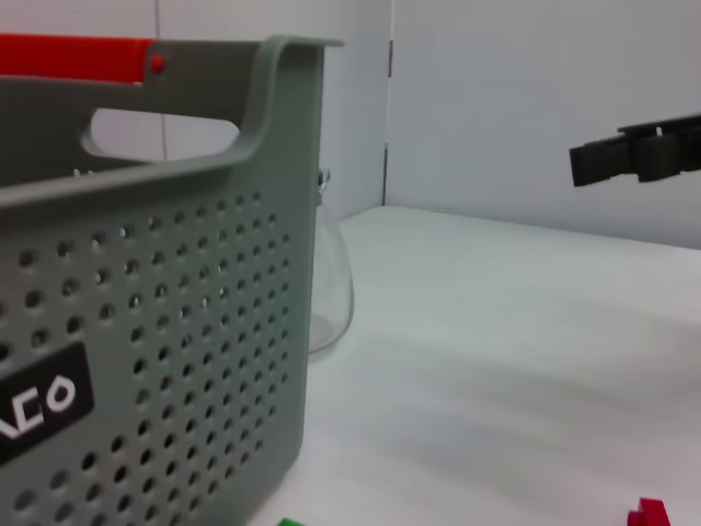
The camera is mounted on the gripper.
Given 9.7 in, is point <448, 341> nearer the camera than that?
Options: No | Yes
No
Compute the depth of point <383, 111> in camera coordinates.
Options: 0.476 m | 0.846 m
0.846 m
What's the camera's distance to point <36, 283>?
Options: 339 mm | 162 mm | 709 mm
162 mm
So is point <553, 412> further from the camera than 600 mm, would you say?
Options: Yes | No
No
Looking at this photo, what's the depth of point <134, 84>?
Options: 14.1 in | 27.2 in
14.1 in
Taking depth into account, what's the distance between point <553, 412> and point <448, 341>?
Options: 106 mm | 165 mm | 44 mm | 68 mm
106 mm
